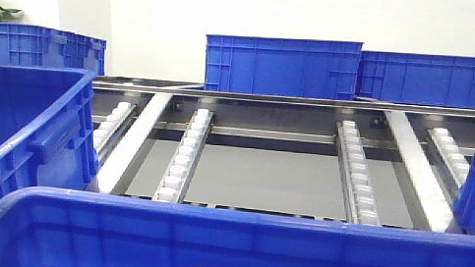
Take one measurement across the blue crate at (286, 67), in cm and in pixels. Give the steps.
Physical size ≈ 42.4 cm
Opposite edges: (207, 63), (357, 71)
Apparent size = √((357 − 207)² + (71 − 63)²) = 150 px
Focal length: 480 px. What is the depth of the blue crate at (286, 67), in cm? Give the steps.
Depth = focal length × physical size ÷ apparent size = 480 × 42.4 ÷ 150 = 135.7 cm
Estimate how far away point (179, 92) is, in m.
1.09
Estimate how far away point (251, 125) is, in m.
1.06
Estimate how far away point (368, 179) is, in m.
0.81
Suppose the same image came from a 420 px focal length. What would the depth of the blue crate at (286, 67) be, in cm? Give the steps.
Depth = focal length × physical size ÷ apparent size = 420 × 42.4 ÷ 150 = 118.7 cm
